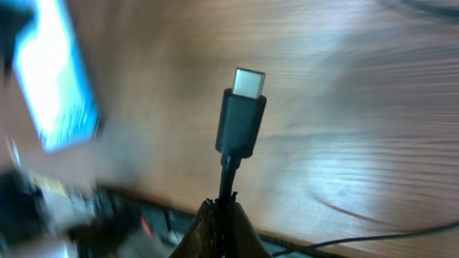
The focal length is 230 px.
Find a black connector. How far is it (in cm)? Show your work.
Location: (244, 101)
Endpoints: (218, 132), (256, 138)
Apparent size = √((256 − 218)² + (138 − 132)²) = 38 px
True size ≈ 1.4 cm
Depth = focal length × true size ÷ apparent size = 230 × 1.4 ÷ 38 = 8.5 cm
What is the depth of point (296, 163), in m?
0.325
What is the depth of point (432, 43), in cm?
21.7
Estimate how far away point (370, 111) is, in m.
0.261
